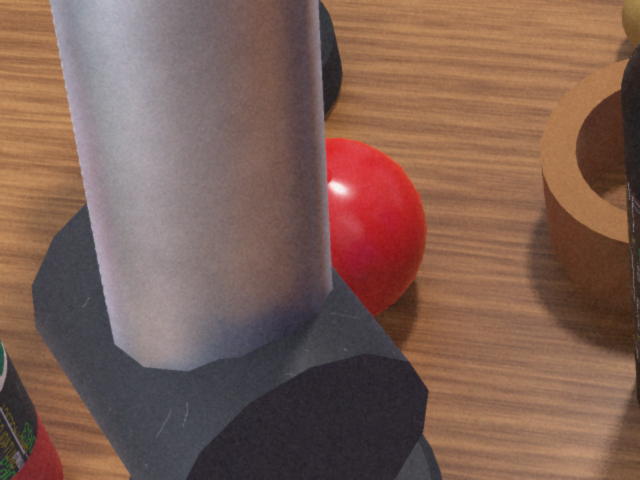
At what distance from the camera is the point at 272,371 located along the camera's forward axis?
0.609 m

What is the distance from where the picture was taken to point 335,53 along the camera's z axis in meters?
0.912

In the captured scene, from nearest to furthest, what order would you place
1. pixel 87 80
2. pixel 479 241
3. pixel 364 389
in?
1. pixel 87 80
2. pixel 364 389
3. pixel 479 241

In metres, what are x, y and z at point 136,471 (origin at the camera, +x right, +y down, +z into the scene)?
(-0.060, 0.076, 0.643)

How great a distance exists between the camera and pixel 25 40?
983 mm

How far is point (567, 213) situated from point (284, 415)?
0.228 m

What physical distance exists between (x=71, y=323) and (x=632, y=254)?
8.09 inches

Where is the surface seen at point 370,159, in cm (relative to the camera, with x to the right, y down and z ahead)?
(2.1, -3.3, 81.0)

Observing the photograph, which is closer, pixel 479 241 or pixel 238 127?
pixel 238 127

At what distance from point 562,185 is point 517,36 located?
0.142m

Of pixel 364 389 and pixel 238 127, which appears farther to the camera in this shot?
pixel 364 389

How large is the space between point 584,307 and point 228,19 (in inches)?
14.07

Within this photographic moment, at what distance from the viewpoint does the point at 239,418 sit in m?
0.606

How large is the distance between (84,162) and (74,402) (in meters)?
0.286

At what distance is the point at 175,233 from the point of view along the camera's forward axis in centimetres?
57.0

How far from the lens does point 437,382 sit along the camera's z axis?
0.820 meters

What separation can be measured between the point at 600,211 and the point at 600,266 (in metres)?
0.026

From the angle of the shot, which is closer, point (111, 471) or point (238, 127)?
point (238, 127)

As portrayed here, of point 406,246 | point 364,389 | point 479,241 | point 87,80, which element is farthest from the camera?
point 479,241

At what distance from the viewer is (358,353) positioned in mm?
618

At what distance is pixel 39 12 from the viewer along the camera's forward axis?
99.4 cm

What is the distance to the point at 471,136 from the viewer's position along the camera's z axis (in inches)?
35.38

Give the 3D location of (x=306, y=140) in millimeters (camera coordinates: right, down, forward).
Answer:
(-4, -29, 569)
